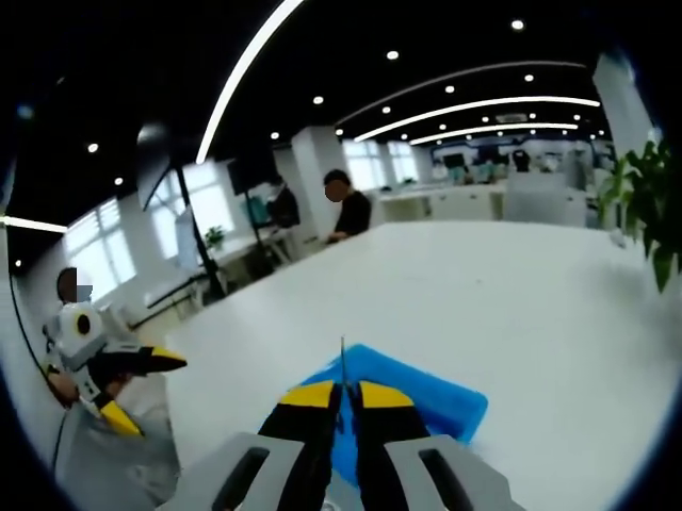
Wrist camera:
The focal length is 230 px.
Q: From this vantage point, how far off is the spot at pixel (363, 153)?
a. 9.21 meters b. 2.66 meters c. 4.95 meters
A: c
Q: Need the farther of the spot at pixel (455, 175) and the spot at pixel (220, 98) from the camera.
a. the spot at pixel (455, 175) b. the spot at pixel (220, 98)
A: a
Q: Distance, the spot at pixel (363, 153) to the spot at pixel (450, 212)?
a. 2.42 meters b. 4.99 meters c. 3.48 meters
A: c
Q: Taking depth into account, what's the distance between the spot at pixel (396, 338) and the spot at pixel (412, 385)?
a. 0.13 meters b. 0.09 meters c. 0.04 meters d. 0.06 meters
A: a
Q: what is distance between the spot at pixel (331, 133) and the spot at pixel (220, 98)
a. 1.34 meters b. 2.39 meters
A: b
